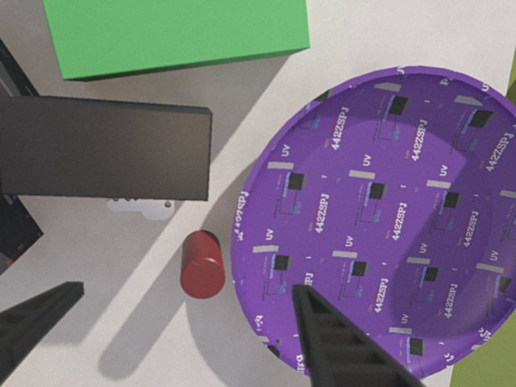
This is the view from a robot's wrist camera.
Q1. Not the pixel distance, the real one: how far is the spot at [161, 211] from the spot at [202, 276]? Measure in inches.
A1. 2.0

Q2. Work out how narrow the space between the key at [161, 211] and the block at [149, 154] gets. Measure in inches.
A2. 0.3

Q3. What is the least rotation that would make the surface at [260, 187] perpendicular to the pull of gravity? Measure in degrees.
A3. 33

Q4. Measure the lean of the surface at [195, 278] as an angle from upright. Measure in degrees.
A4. 90

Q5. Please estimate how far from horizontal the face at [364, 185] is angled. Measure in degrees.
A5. 0

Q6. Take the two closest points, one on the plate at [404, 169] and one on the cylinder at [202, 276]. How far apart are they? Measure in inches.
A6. 0.2

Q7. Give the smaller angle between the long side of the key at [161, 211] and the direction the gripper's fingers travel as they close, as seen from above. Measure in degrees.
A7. 2

